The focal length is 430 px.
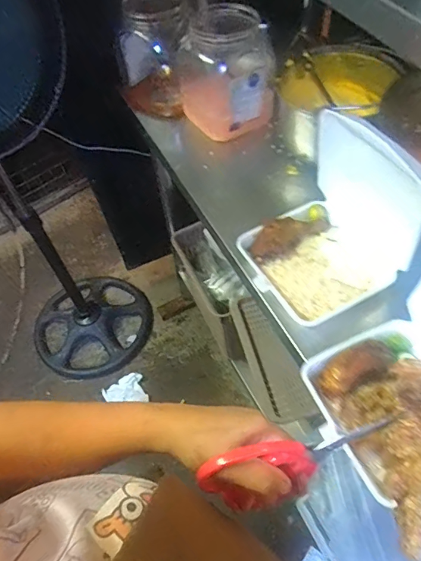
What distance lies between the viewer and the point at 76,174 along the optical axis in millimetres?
1815

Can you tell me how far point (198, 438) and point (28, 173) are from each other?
1621 millimetres

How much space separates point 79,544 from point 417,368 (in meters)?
0.268

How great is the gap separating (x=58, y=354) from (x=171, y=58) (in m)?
1.012

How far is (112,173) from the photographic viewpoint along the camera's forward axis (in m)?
1.427

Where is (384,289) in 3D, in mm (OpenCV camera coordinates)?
(237, 13, 577)

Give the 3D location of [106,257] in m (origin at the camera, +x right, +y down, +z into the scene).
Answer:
(-0.406, -0.088, 1.700)

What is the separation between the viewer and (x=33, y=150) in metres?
1.640

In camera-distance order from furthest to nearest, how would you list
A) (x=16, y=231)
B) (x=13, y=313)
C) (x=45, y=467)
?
1. (x=16, y=231)
2. (x=13, y=313)
3. (x=45, y=467)

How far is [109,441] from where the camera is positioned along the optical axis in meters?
0.347

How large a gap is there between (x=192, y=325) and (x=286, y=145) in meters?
0.819

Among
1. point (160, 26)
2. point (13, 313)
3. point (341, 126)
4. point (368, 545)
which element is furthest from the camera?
point (13, 313)

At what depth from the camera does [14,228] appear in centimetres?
181.2

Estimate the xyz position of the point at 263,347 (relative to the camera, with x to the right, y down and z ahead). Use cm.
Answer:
(11.3, 14.4, 90.3)

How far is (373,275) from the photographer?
1.920 ft

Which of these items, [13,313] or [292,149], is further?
[13,313]

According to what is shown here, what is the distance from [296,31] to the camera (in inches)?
40.24

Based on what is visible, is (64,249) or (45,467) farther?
(64,249)

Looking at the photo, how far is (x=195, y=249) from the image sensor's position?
1.227m

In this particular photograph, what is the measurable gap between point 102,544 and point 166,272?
1389 mm

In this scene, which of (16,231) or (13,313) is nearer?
(13,313)

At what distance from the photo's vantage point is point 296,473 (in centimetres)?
37.2

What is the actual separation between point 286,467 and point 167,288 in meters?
1.226
